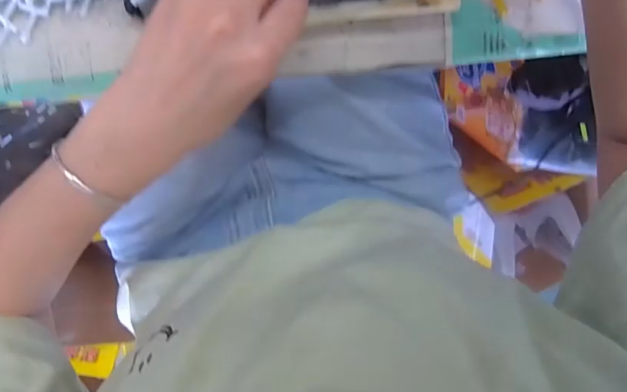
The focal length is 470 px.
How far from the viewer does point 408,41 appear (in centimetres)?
30.9

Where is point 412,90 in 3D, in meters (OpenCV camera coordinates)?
(0.084, -0.083, 0.381)

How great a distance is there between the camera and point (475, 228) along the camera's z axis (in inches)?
31.27

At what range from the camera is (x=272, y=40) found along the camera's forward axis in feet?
0.68

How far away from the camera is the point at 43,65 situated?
26.8 cm

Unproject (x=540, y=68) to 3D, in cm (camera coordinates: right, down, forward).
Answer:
(31.0, -14.8, 56.2)

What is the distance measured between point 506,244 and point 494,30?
0.56m

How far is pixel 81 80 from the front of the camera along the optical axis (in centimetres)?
28.0

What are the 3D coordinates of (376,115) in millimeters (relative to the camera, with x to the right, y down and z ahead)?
(51, -62, 372)

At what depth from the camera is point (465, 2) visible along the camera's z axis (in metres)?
0.30

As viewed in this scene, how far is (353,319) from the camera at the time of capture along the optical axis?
24.6 centimetres

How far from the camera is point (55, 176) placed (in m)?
0.23

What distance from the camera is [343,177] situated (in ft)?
1.35
